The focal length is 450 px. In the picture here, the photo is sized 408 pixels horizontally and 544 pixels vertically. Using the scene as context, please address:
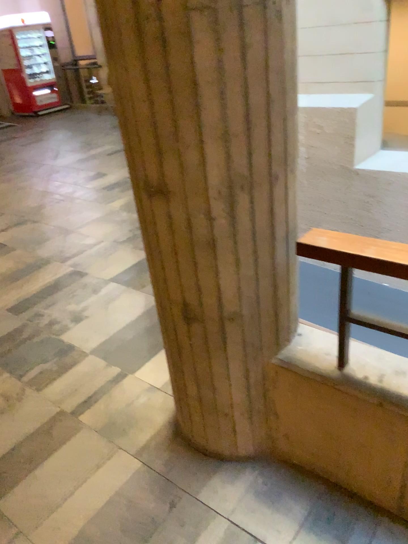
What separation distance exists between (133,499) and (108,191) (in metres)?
3.77

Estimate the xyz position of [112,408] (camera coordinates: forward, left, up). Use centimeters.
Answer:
(207, 41, -65)

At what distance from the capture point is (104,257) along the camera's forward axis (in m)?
3.50

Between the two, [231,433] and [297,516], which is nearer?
[297,516]

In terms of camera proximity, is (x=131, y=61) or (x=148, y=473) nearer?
(x=131, y=61)

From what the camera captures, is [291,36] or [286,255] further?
[286,255]

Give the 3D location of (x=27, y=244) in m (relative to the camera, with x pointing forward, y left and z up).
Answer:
(3.87, 1.50, 0.19)

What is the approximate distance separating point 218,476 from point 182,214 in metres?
1.03

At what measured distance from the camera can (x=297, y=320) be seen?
1686 millimetres

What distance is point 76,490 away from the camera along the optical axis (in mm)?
1714

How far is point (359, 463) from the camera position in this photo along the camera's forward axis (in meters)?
1.51

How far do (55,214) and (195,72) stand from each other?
12.0 ft

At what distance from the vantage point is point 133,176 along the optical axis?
1.35 meters

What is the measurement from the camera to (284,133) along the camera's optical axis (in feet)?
4.17

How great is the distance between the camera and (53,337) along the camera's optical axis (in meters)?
2.62

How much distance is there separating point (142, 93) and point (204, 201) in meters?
0.32

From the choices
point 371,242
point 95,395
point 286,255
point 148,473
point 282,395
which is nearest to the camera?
point 371,242

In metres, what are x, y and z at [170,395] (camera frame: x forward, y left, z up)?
(2.06, 0.15, -0.59)

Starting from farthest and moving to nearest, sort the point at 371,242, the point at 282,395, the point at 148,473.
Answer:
the point at 148,473 → the point at 282,395 → the point at 371,242

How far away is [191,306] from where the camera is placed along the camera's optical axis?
1436 mm

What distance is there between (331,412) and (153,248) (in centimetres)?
80

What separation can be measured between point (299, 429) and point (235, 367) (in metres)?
0.35

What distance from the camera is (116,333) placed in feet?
8.46
